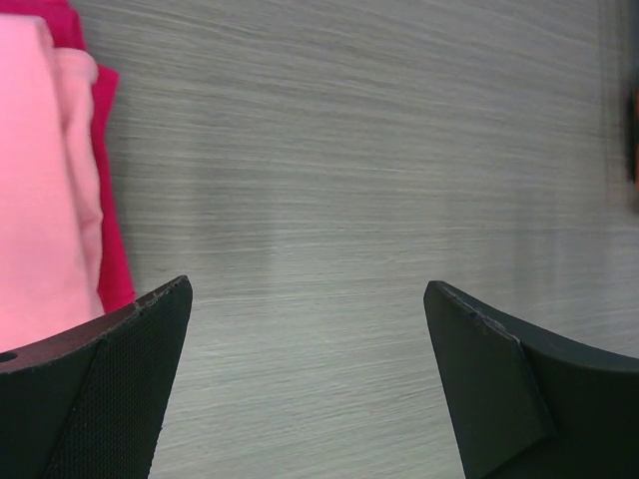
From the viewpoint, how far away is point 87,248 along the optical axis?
218 millimetres

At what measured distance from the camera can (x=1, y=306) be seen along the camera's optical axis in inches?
7.52

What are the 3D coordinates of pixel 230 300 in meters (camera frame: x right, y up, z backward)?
(-0.067, -0.044, -0.289)

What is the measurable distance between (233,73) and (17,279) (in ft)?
0.630

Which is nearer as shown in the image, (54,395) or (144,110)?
(54,395)

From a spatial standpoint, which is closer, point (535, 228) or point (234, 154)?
point (234, 154)

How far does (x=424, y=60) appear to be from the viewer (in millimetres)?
358

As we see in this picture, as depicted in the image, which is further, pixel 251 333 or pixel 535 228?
pixel 535 228

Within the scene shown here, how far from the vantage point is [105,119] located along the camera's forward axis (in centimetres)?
24.6

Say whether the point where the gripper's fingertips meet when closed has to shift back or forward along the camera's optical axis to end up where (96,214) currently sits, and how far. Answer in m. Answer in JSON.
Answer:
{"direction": "forward", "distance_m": 0.071}

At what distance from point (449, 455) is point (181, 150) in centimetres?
36.8

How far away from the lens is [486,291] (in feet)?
1.293

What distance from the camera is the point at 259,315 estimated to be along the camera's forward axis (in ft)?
0.979

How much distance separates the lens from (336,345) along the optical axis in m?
0.326

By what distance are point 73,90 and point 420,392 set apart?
352mm

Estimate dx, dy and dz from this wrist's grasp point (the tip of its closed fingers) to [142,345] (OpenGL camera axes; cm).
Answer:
(-4.6, -1.0, 4.2)

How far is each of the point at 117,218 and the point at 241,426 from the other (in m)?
0.176

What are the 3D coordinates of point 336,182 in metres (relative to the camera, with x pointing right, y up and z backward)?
(0.014, 0.049, -0.324)

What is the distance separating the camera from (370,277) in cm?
33.8

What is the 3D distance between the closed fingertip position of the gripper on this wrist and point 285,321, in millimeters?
166

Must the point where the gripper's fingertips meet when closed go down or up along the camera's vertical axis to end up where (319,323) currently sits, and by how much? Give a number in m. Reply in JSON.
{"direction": "down", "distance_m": 0.049}

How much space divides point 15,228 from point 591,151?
55.2cm

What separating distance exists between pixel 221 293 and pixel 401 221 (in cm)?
16.8

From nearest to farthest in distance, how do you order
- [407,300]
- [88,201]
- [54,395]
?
[54,395]
[88,201]
[407,300]

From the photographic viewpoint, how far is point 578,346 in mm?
87

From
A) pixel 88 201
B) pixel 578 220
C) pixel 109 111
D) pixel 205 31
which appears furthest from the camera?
pixel 578 220

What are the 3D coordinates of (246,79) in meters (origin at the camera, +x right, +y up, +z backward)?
(-0.055, 0.121, -0.291)
